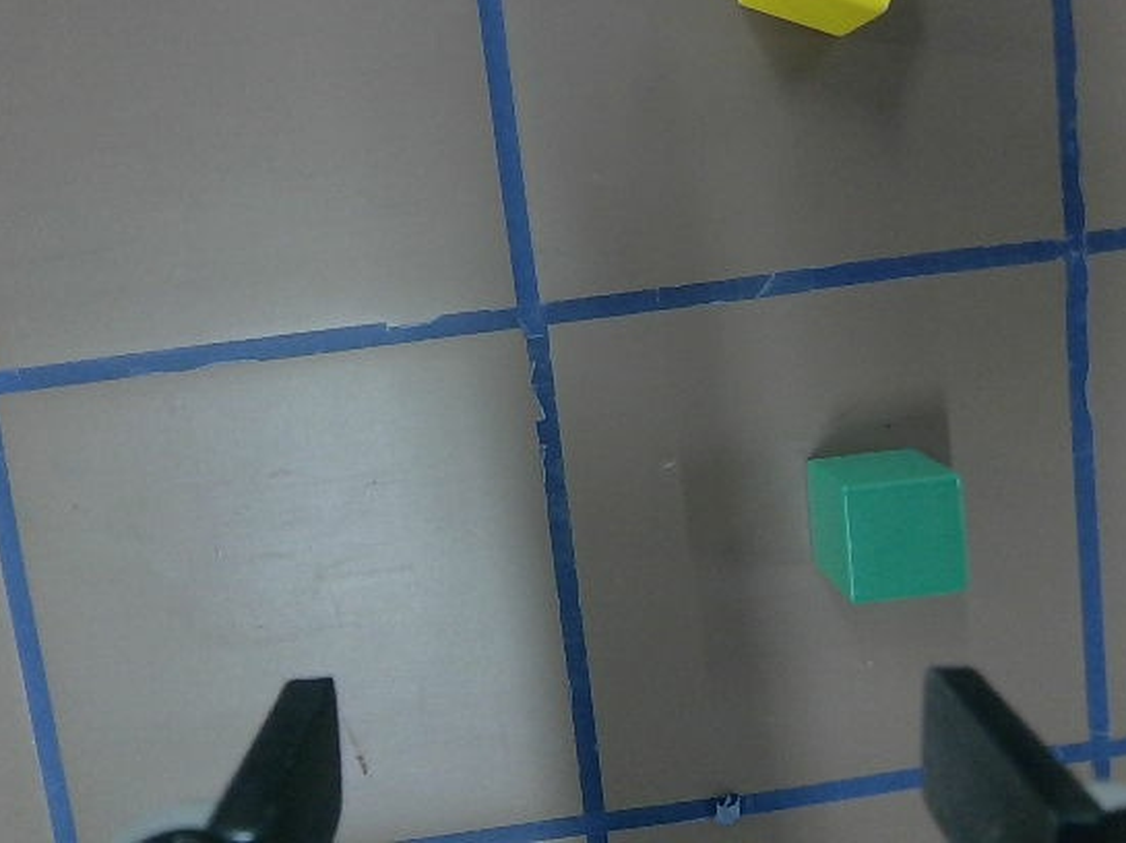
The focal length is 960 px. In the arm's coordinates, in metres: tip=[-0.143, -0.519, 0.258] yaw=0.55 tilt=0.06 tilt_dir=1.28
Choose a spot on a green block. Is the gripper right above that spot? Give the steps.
Green block: at (885, 511)
Where the gripper would land: (553, 436)
Error right in the image: about 0.131 m
Error up in the image: about -0.025 m
Image right, in the arm's axes = (cos(yaw), sin(yaw)) = (cos(0.55), sin(0.55)) = (0.853, 0.523)
Image up, in the arm's axes = (-sin(yaw), cos(yaw)) = (-0.523, 0.853)
Move = error right * image right + error up * image up = 0.131 * (0.853, 0.523) + (-0.025) * (-0.523, 0.853) = (0.125, 0.047) m
New position = tip + move = (-0.143, -0.519) + (0.125, 0.047) = (-0.018, -0.472) m
Distance to move = sqrt(0.125^2 + 0.047^2) = 0.134 m
Lined up (within 0.02 m)? 0.134 >= 0.02, so no
